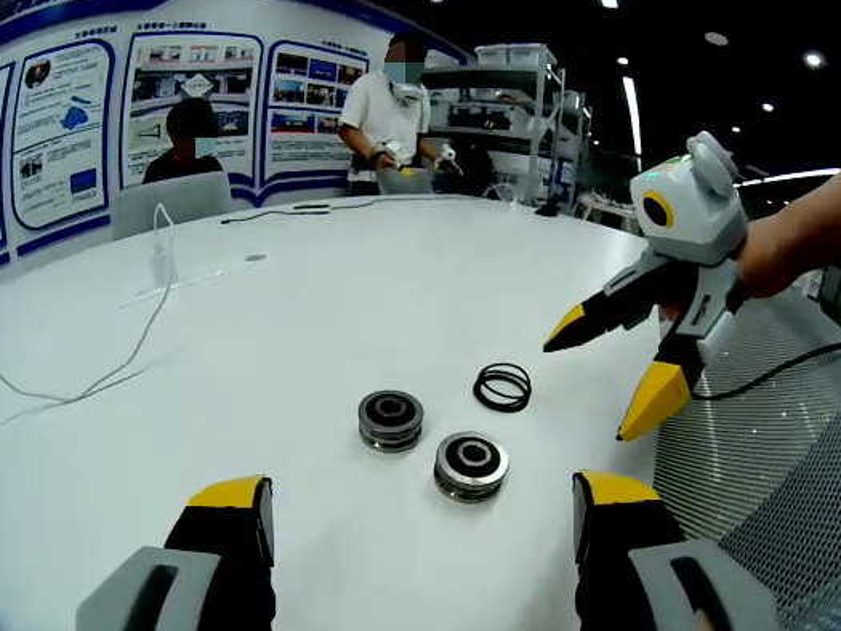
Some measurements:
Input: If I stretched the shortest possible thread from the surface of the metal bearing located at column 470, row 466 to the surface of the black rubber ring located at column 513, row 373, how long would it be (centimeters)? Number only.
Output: 5.4
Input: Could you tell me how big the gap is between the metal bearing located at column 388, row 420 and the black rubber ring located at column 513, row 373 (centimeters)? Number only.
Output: 5.7
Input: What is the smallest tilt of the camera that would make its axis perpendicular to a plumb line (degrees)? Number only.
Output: 26
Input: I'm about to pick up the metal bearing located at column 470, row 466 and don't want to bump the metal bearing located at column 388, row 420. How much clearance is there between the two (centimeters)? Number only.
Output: 2.1
